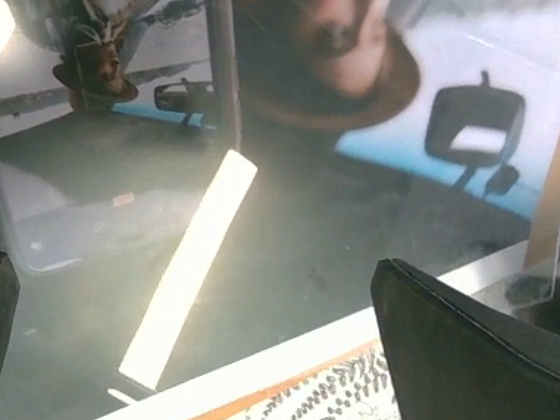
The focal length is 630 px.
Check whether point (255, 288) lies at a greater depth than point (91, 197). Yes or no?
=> Yes
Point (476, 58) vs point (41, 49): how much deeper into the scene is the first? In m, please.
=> About 0.088 m
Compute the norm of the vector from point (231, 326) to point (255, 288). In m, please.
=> About 0.015 m
